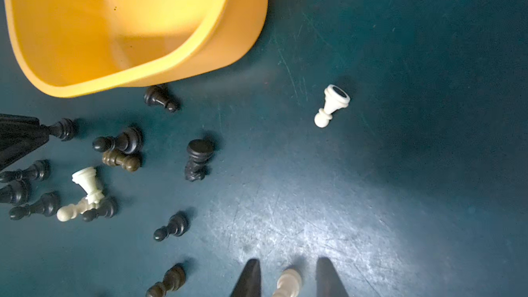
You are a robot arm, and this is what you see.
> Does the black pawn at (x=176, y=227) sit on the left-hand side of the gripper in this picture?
yes
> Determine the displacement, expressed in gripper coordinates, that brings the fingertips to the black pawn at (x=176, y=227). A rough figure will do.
3 inches to the left, 3 inches down, 3 inches forward
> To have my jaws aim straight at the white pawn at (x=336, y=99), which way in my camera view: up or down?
up
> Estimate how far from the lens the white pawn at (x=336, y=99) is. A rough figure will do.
approx. 6 inches
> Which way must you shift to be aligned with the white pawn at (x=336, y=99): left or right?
right
